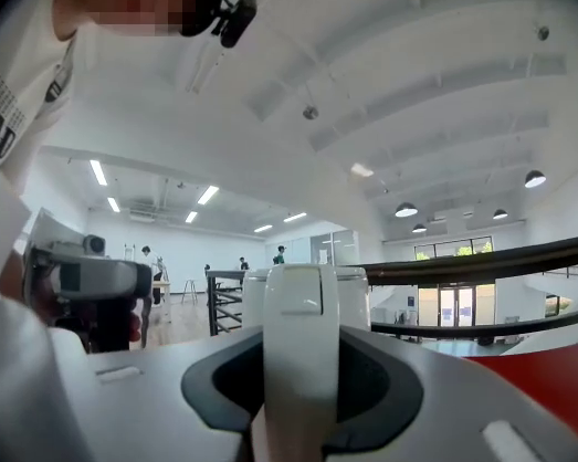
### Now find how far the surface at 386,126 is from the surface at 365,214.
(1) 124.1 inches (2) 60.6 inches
(1) 124.1 inches

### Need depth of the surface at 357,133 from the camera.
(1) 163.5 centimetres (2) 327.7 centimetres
(2) 327.7 centimetres

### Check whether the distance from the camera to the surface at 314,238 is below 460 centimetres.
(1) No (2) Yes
(1) No

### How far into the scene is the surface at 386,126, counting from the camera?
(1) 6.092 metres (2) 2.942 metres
(2) 2.942 metres

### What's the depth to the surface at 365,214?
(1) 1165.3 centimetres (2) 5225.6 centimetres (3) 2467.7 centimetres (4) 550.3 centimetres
(4) 550.3 centimetres

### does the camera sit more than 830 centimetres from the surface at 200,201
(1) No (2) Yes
(1) No

